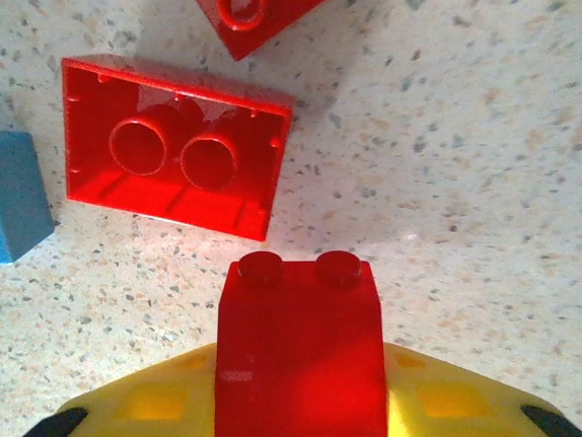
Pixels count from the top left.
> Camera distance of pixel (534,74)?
The depth is 96 millimetres.
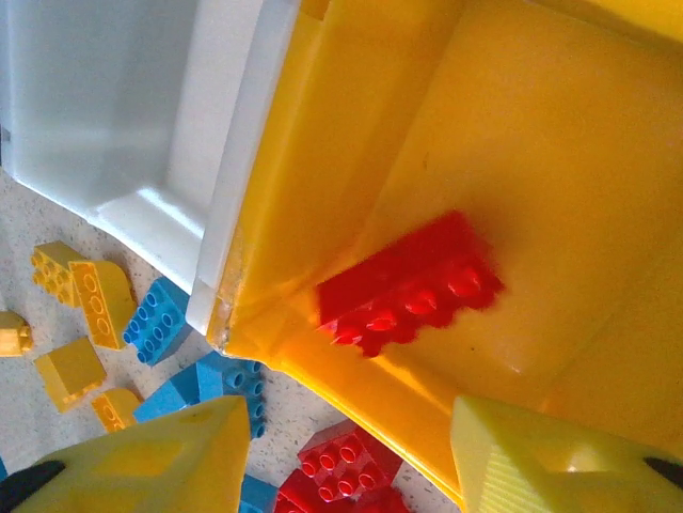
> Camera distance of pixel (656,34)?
The depth is 106 millimetres.
